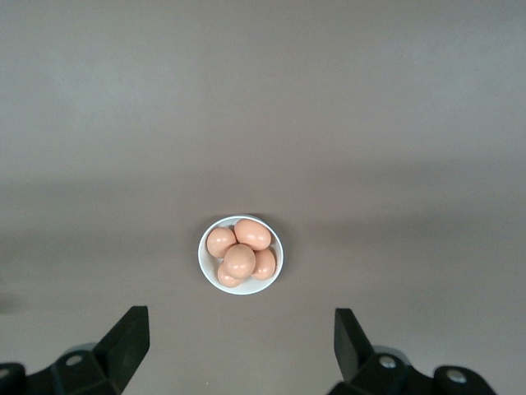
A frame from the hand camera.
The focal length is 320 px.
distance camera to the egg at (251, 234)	44.1 cm
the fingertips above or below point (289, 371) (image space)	above
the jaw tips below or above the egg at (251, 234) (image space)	below
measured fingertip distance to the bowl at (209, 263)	31.4 cm
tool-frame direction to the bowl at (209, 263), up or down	down
